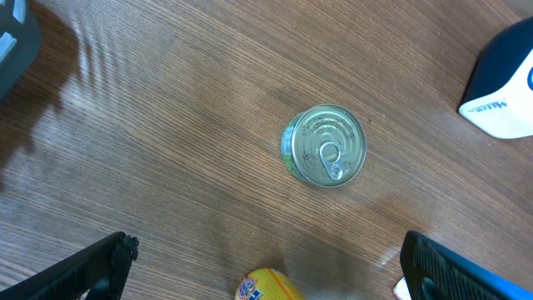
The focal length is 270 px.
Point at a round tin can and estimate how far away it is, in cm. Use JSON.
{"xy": [322, 138], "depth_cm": 24.5}
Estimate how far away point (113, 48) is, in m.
0.23
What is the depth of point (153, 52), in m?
0.24
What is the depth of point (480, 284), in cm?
6.1
